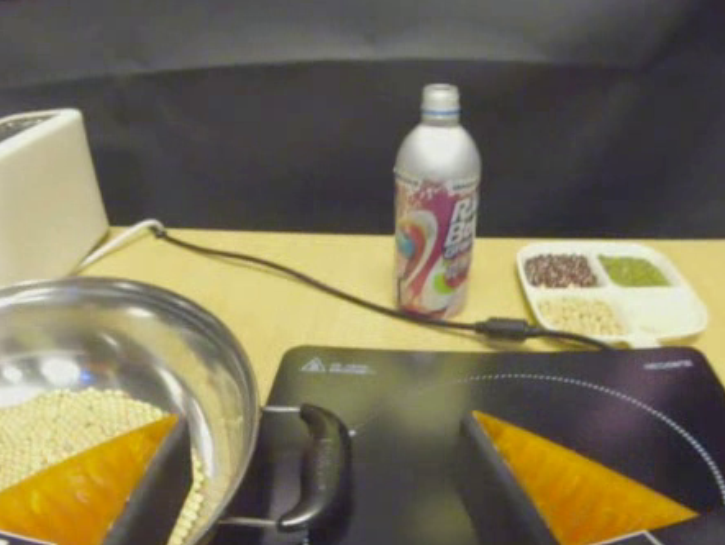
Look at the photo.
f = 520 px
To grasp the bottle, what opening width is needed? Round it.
approximately 6 cm
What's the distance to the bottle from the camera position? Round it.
approximately 36 cm
